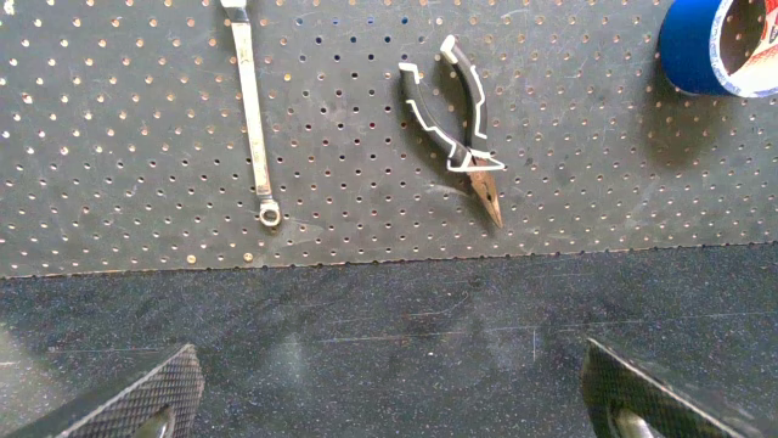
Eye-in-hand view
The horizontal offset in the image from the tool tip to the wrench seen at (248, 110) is 0.12 m to the left.
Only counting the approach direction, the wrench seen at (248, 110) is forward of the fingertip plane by 0.24 m.
